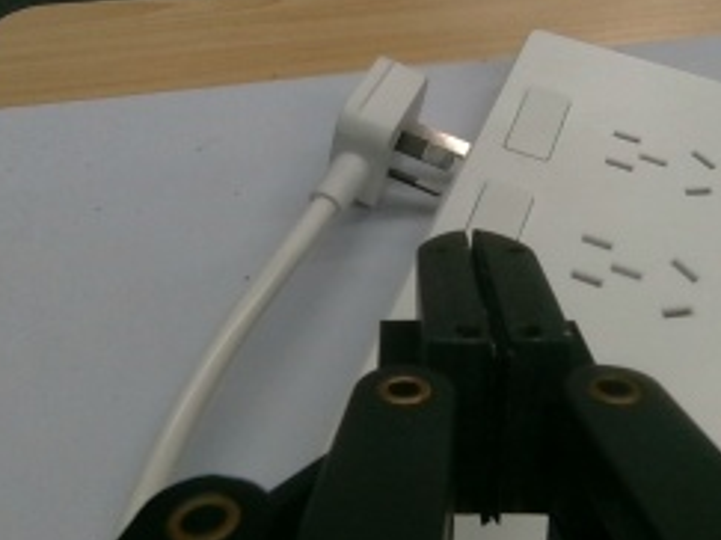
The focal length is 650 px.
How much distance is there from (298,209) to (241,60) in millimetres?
109

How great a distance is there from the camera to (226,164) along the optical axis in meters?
0.216

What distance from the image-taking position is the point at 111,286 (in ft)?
0.621

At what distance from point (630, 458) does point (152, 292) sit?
0.507ft

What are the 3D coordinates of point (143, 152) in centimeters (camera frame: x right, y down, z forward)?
(-7.2, -3.9, 21.9)

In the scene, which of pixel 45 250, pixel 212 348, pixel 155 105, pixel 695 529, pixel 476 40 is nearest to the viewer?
pixel 695 529

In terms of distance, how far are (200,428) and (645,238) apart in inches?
4.97

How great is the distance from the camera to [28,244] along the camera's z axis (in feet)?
0.648

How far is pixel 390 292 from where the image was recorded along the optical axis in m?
0.189

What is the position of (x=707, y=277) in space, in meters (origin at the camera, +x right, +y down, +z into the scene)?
(0.090, 0.002, 0.161)

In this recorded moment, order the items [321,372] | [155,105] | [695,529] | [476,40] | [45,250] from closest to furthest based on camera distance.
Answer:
[695,529] → [321,372] → [45,250] → [155,105] → [476,40]

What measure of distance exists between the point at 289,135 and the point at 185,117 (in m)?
0.038

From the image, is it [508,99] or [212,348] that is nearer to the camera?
[212,348]

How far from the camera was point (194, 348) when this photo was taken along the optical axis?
178 millimetres

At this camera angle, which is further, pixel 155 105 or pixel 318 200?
pixel 155 105

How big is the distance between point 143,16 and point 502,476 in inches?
11.24

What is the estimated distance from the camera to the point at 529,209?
173 mm

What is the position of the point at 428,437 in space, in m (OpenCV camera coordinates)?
(0.007, 0.016, 0.063)

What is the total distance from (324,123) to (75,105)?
0.088m

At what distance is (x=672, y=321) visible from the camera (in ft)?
0.503

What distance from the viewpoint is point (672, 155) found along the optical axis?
7.31 inches

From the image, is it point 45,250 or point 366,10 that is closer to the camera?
point 45,250

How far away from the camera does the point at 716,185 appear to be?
0.588 feet
